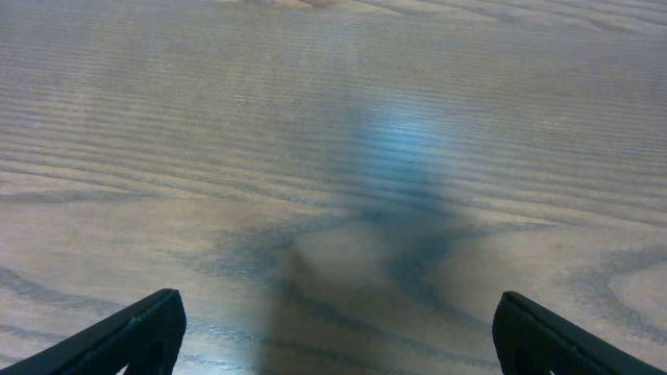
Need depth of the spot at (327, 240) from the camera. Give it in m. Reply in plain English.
The spot at (327, 240) sits about 0.202m away.
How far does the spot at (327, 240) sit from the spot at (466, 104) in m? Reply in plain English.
I'd say 0.143m.
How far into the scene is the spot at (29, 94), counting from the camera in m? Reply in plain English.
Its depth is about 0.239m.
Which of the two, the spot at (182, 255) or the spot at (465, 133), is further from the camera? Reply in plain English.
The spot at (465, 133).
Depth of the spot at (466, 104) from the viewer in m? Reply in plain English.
The spot at (466, 104) sits about 0.246m away.
